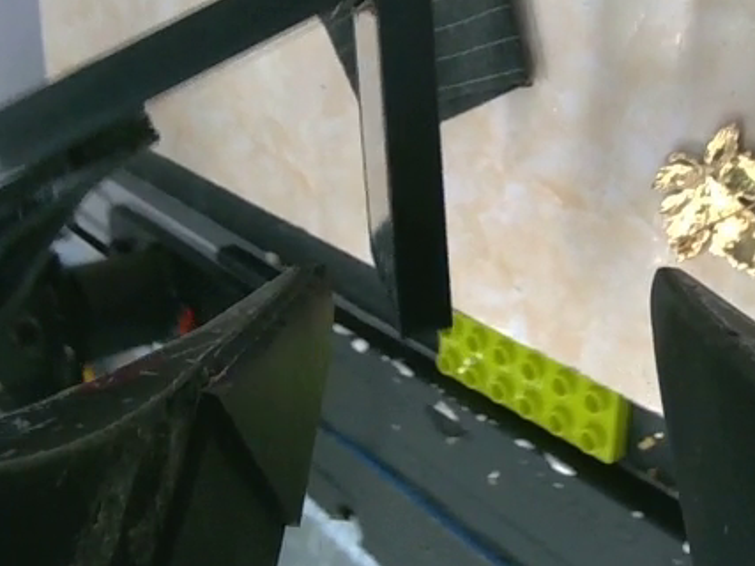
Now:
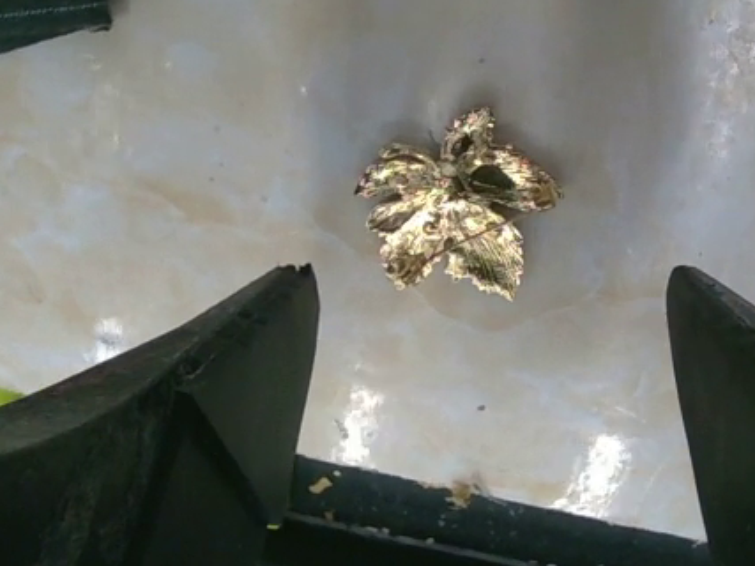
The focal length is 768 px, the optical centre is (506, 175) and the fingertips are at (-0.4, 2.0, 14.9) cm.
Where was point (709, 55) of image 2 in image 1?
out of view
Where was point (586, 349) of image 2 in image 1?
out of view
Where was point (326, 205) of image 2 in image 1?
[639, 197]
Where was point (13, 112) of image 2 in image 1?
[486, 137]
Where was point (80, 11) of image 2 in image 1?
[514, 74]
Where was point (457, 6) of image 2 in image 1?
[716, 56]
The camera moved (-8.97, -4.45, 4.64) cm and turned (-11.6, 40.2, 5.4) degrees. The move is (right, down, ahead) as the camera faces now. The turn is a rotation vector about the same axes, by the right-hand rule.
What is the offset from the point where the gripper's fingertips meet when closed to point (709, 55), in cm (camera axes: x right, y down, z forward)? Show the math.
Same point in image 1: out of view, so can't triangulate
Depth by eye ≈ 15.3 cm
Right of the camera = (x − centre x) × depth ÷ focal length = (709 − 506) × 15.3 ÷ 768 = 4.0 cm
Down from the camera = (y − centre y) × depth ÷ focal length = (55 − 175) × 15.3 ÷ 768 = -2.4 cm
From the fingertips = (right, down, depth) − fingertips = (4.0, -2.4, 15.3) − (-0.4, 2.0, 14.9) = (4.4, -4.4, 0.4) cm
Is that point where the fingertips would close? no
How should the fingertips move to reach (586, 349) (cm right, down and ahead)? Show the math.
Same point in image 1: out of view, so can't triangulate
Depth by eye ≈ 18.0 cm
Right of the camera = (x − centre x) × depth ÷ focal length = (586 − 506) × 18.0 ÷ 768 = 1.9 cm
Down from the camera = (y − centre y) × depth ÷ focal length = (349 − 175) × 18.0 ÷ 768 = 4.1 cm
From the fingertips = (right, down, depth) − fingertips = (1.9, 4.1, 18.0) − (-0.4, 2.0, 14.9) = (2.3, 2.1, 3.1) cm
Is that point where the fingertips would close? no
